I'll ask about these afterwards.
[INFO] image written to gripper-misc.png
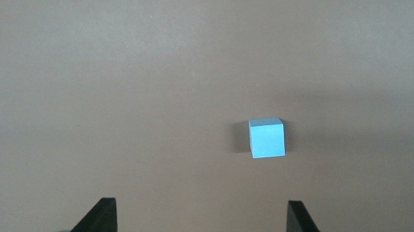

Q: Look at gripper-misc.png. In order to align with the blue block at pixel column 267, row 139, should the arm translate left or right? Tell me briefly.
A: Hmm, right.
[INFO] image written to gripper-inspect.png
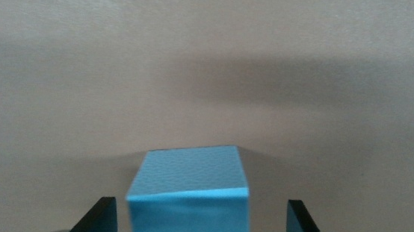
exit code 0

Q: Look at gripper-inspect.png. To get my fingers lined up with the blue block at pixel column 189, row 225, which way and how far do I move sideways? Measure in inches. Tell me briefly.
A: Just about 0.2 in left.
